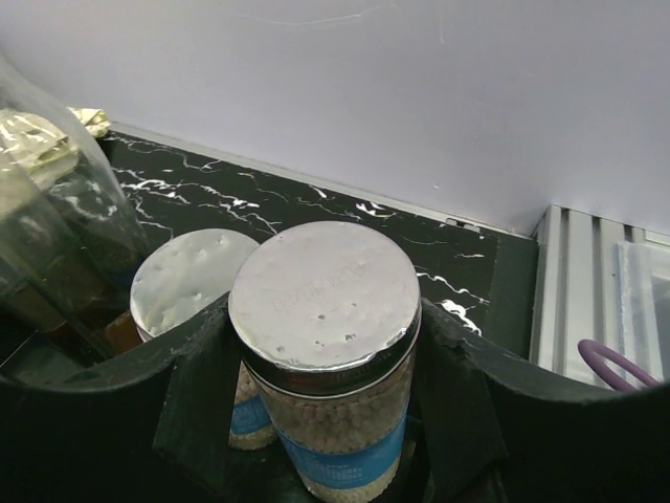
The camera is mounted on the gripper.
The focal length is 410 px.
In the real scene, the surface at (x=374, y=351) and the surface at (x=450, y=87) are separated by 0.330 metres, point to point.
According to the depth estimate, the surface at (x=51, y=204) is 0.171 metres from the camera.
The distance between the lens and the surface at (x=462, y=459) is 0.092 metres.
